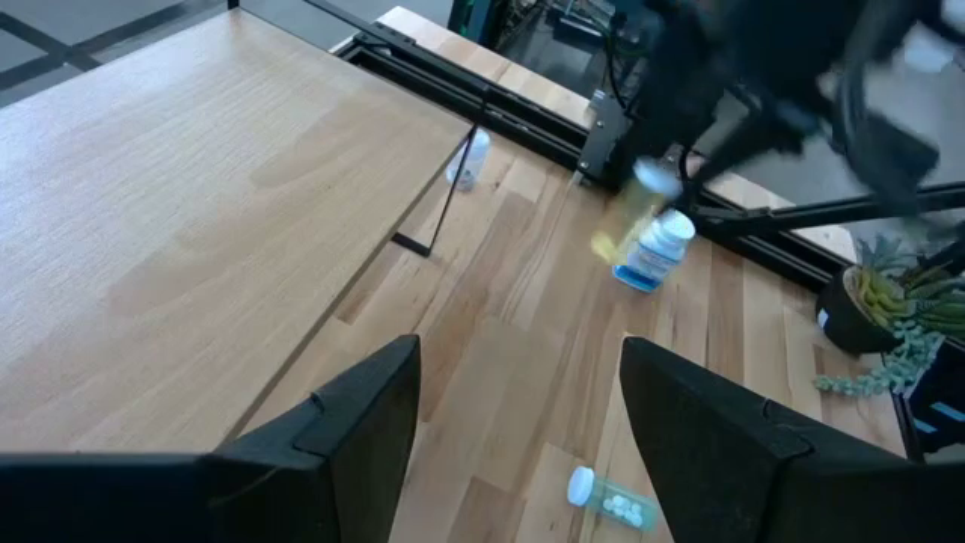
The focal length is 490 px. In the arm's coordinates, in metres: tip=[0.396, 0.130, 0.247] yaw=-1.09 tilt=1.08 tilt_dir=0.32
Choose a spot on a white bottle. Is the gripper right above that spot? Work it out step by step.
White bottle: at (655, 252)
Spot straight below the gripper: (431, 502)
Gap right in the image ≈ 0.219 m
Gap up in the image ≈ 0.270 m
Image right, in the arm's axes = (cos(yaw), sin(yaw)) = (cos(-1.09), sin(-1.09)) = (0.462, -0.887)
Image up, in the arm's axes = (-sin(yaw), cos(yaw)) = (0.887, 0.462)
Move = gap right * image right + gap up * image up = 0.219 * (0.462, -0.887) + 0.270 * (0.887, 0.462) = (0.341, -0.070) m
Goal = tip + move = (0.396, 0.130) + (0.341, -0.070) = (0.737, 0.060) m
Length of the move = sqrt(0.341^2 + (-0.070)^2) = 0.348 m
Lined up (within 0.02 m)? 0.348 >= 0.02, so no
